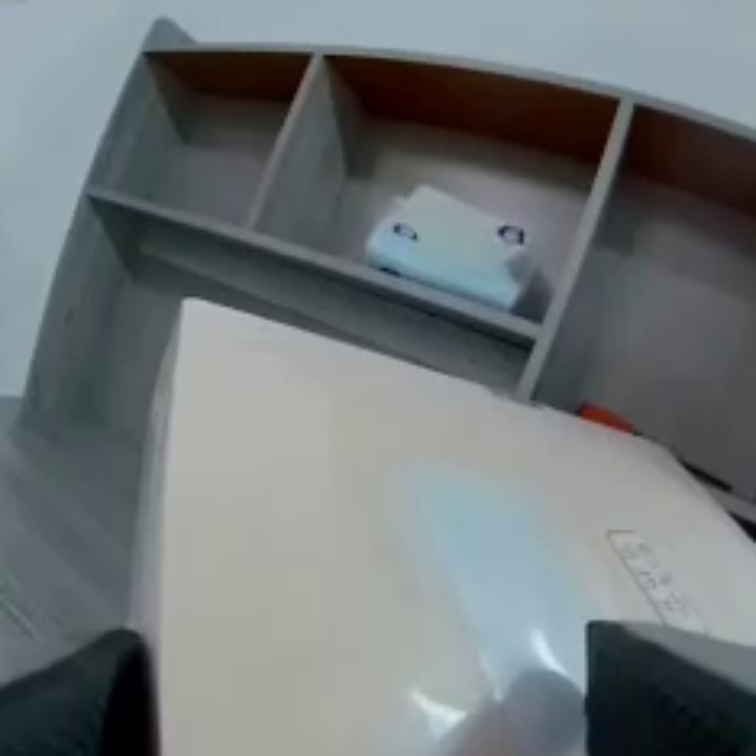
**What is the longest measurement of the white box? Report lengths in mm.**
135

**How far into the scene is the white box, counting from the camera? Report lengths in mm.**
403

